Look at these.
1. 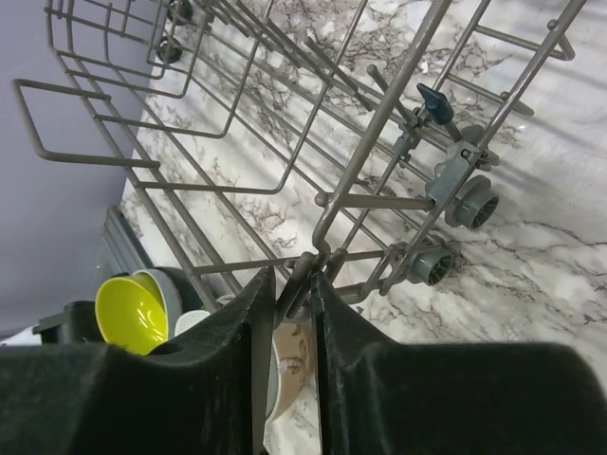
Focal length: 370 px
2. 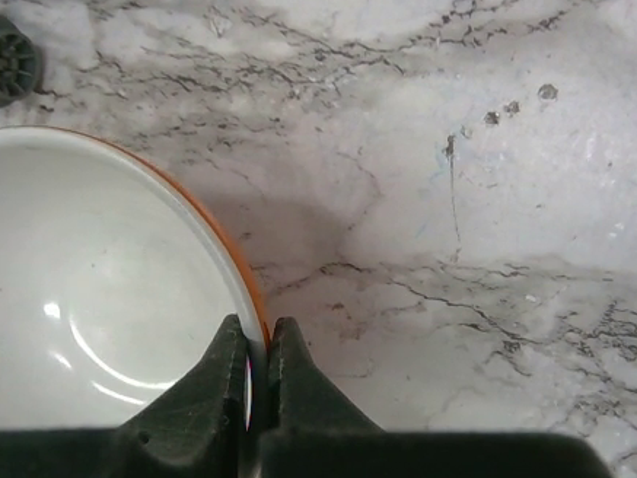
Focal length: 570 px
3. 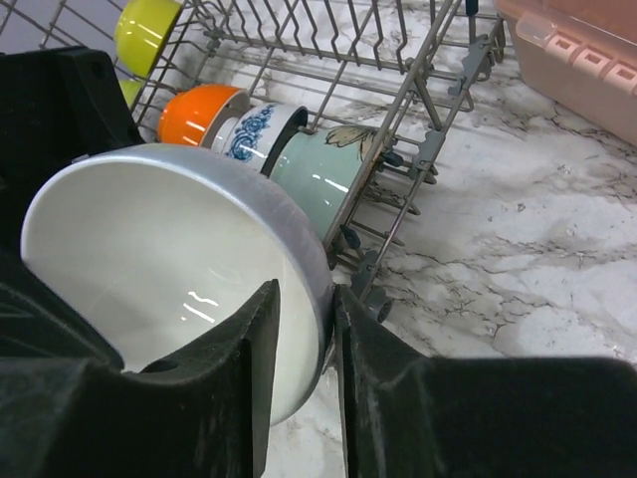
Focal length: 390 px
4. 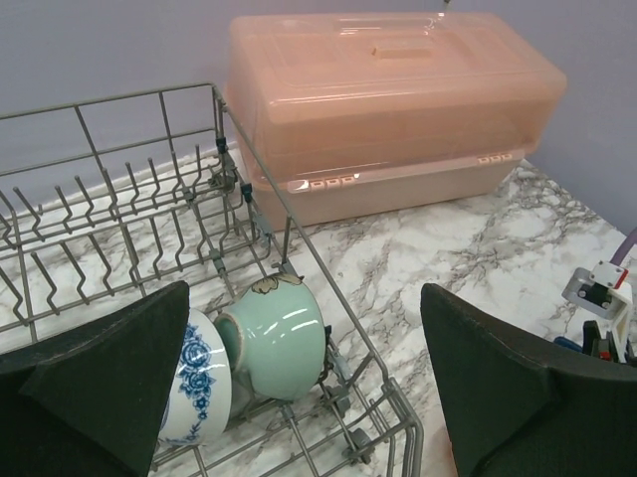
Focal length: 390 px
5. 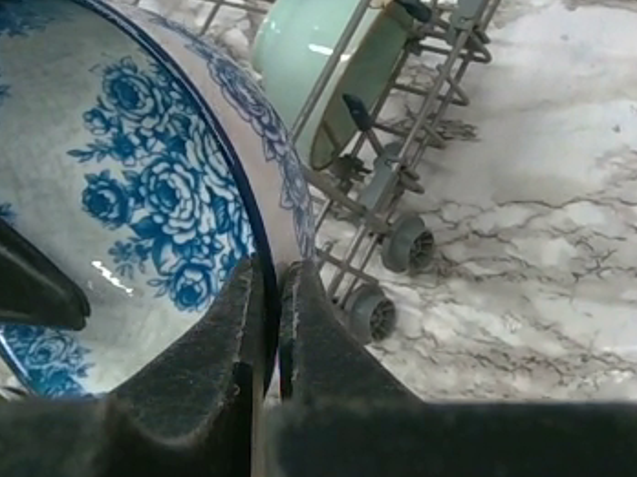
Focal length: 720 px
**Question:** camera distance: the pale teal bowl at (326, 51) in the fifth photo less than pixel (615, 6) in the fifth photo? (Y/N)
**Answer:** Y

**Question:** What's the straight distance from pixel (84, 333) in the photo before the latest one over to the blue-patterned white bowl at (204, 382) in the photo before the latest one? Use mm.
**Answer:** ~224mm

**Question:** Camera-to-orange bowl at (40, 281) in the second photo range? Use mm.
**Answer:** ~168mm

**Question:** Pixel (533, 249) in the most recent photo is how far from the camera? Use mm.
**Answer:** ~403mm

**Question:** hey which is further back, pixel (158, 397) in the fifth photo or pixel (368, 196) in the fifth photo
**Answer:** pixel (368, 196) in the fifth photo

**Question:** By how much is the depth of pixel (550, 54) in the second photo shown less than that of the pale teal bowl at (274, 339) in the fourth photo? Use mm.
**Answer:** 132mm

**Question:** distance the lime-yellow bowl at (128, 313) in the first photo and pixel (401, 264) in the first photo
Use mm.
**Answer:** ~368mm

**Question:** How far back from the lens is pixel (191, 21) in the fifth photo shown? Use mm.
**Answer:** ~641mm

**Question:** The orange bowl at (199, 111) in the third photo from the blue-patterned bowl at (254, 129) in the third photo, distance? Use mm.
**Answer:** ~79mm

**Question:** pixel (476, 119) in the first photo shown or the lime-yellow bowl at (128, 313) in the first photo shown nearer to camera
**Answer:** pixel (476, 119) in the first photo shown

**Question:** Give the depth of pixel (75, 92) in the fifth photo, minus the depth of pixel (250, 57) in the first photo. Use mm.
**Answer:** -193mm

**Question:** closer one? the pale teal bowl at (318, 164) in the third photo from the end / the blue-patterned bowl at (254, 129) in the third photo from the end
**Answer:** the pale teal bowl

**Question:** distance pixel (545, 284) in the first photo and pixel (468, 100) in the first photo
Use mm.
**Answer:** ~128mm

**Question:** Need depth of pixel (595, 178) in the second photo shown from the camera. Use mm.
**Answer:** ~192mm

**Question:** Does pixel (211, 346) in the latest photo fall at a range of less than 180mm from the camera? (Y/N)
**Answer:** Y

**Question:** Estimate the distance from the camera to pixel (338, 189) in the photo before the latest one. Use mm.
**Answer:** ~489mm

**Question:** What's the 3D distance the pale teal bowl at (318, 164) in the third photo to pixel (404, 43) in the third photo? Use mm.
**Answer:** ~225mm

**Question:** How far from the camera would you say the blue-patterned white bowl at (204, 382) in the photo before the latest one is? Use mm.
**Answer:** ~300mm

